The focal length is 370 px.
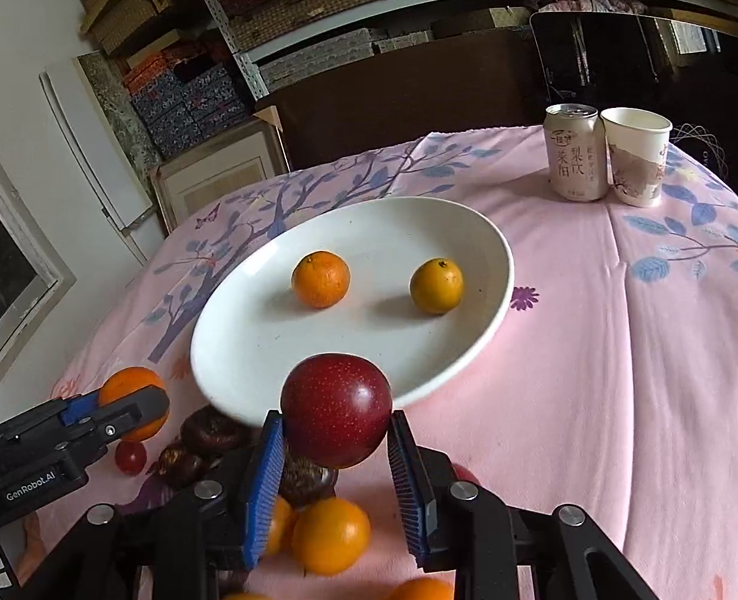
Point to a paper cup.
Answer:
(636, 155)

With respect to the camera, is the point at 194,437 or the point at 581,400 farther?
the point at 194,437

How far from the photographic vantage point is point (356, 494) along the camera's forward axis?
18.0cm

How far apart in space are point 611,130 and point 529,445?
0.929ft

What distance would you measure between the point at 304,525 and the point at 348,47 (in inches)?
49.17

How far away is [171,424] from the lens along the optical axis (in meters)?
0.262

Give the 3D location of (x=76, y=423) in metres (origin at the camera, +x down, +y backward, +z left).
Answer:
(0.055, -0.122, 0.134)

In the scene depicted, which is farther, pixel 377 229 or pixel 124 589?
pixel 377 229

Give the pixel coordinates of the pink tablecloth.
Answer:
(662,339)

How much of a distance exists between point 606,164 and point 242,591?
0.444 m

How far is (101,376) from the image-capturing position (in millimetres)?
345

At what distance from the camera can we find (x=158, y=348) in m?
0.355

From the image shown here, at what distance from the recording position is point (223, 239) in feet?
1.711

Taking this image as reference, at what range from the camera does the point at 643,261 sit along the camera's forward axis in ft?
0.748

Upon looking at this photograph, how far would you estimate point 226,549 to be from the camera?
0.056m

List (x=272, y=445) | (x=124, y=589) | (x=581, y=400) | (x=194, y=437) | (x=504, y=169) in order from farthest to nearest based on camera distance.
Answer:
1. (x=504, y=169)
2. (x=194, y=437)
3. (x=581, y=400)
4. (x=272, y=445)
5. (x=124, y=589)

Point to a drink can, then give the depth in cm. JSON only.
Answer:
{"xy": [575, 153], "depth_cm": 28.6}

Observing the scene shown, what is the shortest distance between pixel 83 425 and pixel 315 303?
0.642ft

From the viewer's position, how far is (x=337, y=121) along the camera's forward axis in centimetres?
110.3

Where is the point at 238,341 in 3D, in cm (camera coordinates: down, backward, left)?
(3.4, -29.5, 11.0)
